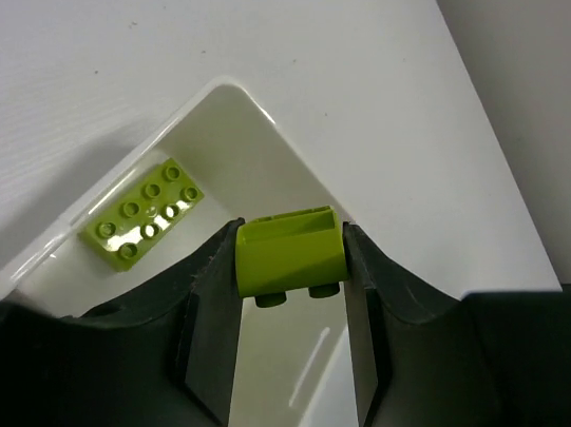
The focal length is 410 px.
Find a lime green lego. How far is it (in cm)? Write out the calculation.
Location: (132, 226)
Opposite edges: (100, 254), (186, 173)
Apparent size = √((186 - 100)² + (254 - 173)²) = 118 px
Real size ≈ 6.4 cm
Distance from the camera = focal length · real size / apparent size = 410 · 6.4 / 118 = 22.2 cm
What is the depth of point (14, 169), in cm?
20.9
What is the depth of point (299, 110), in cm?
34.2
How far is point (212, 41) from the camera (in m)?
0.30
